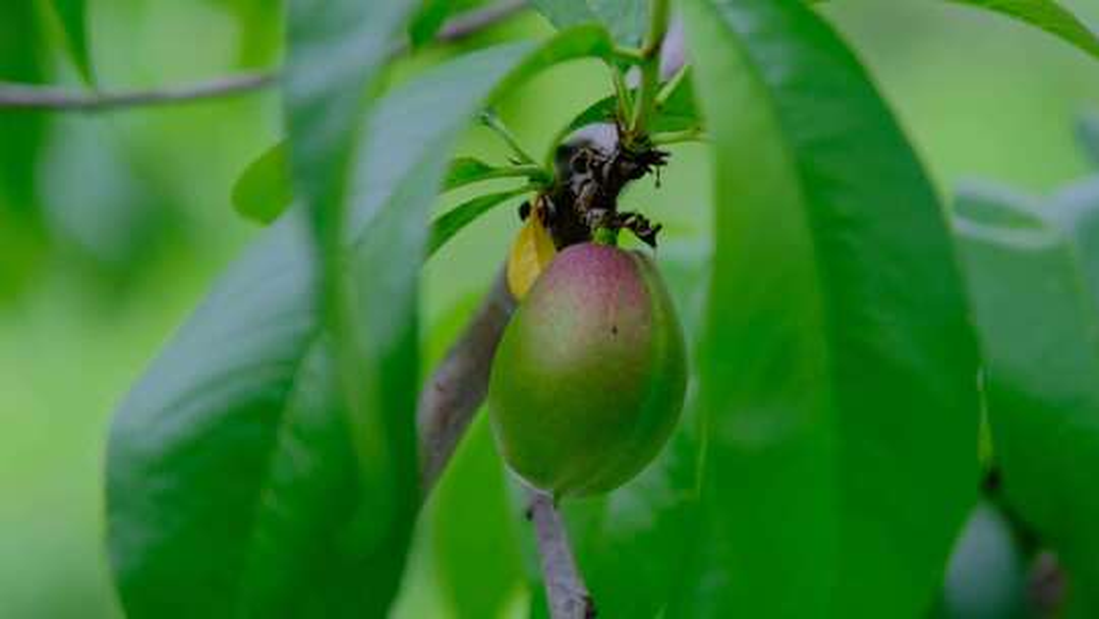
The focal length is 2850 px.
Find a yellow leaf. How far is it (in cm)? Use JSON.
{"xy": [528, 255], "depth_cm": 45.4}
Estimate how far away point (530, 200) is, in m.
0.458
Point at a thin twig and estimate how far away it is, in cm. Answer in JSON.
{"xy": [460, 383], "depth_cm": 50.9}
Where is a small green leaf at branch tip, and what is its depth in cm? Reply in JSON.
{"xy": [467, 216], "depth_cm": 44.6}
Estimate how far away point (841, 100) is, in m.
0.390
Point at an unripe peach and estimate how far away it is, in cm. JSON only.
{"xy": [589, 373], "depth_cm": 41.5}
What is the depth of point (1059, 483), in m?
0.506
